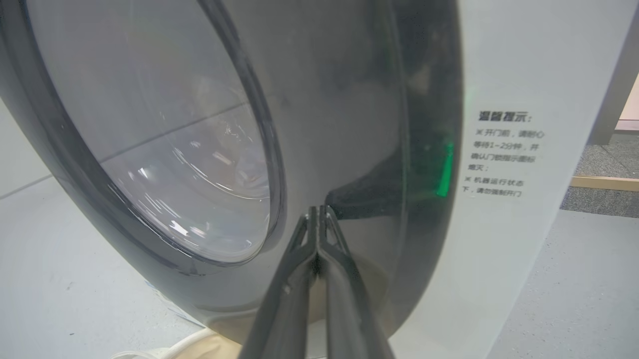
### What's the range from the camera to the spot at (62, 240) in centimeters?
About 89.8 centimeters.

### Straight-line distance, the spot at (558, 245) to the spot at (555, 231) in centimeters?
About 6.2 centimeters.

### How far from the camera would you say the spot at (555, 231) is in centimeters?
About 69.2 centimeters.

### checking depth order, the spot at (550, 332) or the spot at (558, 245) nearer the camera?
The spot at (550, 332).

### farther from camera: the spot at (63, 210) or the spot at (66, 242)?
The spot at (63, 210).

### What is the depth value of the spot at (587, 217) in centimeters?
About 72.0 centimeters.

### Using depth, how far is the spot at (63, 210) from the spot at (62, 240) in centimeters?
About 29.7 centimeters.

